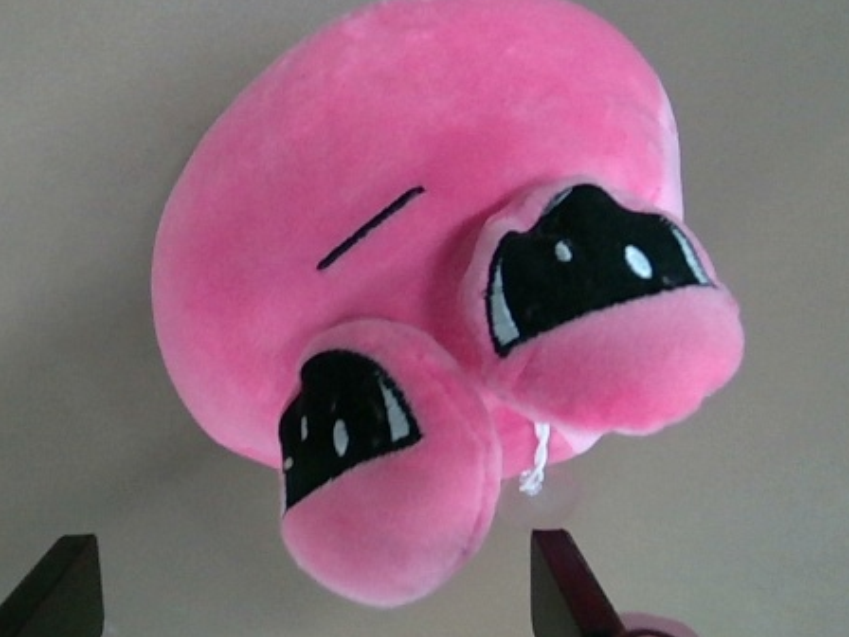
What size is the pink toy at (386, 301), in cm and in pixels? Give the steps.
True size: about 17.7 cm
Edge pixels: (204, 427), (670, 108)
Apparent size = sqrt((670 - 204)^2 + (427 - 108)^2) = 565 px
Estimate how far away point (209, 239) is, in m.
0.210
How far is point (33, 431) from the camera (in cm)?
35.1
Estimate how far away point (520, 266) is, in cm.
15.6
